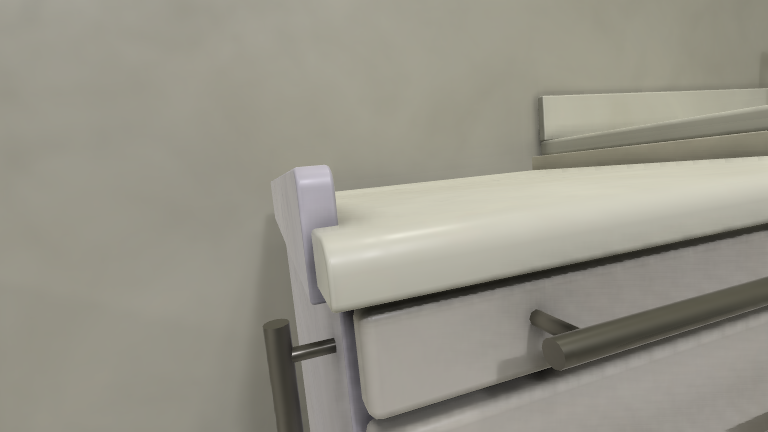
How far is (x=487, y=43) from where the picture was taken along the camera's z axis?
816 millimetres

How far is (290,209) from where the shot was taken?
8.41 inches

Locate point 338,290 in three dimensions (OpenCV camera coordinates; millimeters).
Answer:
(-16, 27, 132)

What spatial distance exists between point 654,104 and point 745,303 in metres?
1.019

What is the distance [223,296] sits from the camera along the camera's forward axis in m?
0.684

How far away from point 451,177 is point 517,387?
66.1 centimetres

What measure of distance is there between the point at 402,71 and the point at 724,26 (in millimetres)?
1004

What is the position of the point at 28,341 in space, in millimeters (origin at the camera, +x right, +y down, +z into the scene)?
(-576, 203, 596)

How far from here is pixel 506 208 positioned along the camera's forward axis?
16.8cm

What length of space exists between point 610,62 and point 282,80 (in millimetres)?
809

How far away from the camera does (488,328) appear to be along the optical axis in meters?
0.165

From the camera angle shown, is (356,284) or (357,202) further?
(357,202)

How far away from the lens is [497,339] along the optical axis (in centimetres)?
16.7

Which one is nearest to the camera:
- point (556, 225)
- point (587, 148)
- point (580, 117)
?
point (556, 225)

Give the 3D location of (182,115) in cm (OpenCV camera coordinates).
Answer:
(-35.1, -17.5, 64.1)

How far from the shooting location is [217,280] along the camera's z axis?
67.9cm

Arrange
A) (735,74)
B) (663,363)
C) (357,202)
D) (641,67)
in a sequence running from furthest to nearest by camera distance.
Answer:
(735,74), (641,67), (357,202), (663,363)

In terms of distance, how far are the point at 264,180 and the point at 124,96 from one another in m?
0.258

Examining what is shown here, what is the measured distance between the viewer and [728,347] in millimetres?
220

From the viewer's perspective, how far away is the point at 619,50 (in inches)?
36.82

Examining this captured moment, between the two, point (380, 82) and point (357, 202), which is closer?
point (357, 202)

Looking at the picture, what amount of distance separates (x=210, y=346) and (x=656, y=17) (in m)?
1.318

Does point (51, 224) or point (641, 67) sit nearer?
point (51, 224)
